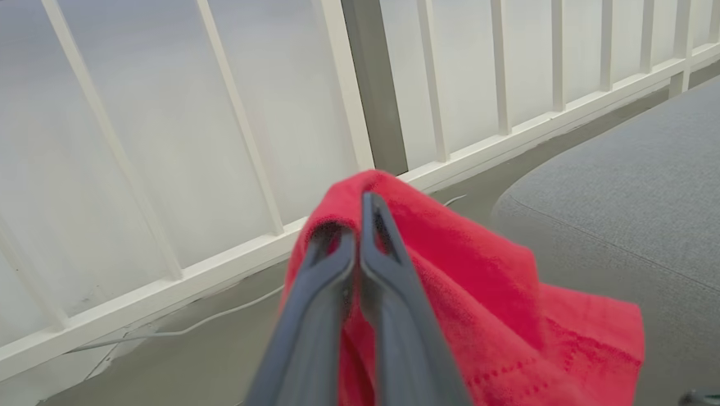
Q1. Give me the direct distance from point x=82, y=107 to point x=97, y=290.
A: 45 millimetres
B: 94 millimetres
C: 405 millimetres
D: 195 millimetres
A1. C

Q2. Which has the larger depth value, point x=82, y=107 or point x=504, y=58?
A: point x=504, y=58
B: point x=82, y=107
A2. A

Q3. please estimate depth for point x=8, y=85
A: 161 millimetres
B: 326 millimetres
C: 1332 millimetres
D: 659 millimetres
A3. D

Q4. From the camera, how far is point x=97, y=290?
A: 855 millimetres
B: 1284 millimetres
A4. A

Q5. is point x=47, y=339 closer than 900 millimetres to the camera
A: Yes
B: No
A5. A

